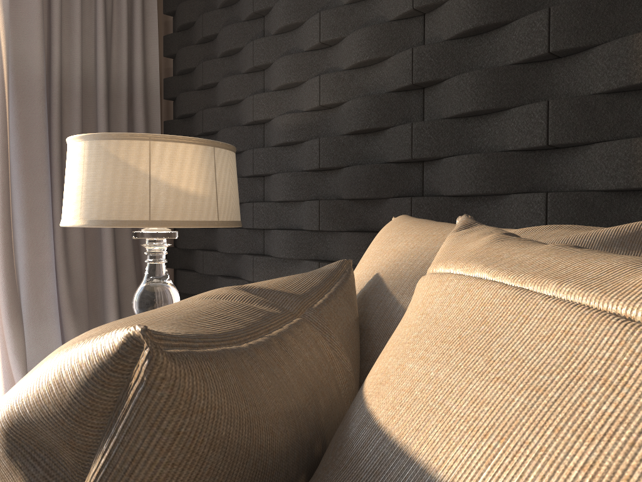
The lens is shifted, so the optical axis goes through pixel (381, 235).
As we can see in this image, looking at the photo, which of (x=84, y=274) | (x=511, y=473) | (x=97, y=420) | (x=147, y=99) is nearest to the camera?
(x=511, y=473)

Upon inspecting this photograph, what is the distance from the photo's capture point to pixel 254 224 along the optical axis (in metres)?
2.05

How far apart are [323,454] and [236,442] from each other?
0.48ft

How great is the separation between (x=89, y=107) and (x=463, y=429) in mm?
2712

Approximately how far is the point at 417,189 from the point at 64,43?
1845mm

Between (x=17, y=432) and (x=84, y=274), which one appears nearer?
(x=17, y=432)

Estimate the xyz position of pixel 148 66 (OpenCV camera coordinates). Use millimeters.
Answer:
(-1120, -815, 2657)

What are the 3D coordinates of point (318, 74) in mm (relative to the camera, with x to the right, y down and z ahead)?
(-207, -529, 1818)

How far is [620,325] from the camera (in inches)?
9.6

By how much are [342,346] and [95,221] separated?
1012 mm

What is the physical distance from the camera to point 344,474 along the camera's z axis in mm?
278

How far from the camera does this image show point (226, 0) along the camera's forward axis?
218 centimetres

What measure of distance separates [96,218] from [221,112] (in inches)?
41.5

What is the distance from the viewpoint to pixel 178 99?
249 centimetres

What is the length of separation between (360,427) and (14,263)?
232cm

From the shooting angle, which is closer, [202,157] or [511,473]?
[511,473]

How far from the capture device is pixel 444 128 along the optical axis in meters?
1.42

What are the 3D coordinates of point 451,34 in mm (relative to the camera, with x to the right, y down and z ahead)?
(177, -506, 1392)

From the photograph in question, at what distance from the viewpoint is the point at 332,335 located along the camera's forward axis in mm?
548

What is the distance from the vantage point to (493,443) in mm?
226

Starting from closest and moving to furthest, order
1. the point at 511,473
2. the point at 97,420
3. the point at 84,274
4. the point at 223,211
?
the point at 511,473, the point at 97,420, the point at 223,211, the point at 84,274

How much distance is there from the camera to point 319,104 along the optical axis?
176 cm

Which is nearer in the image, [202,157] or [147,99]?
[202,157]
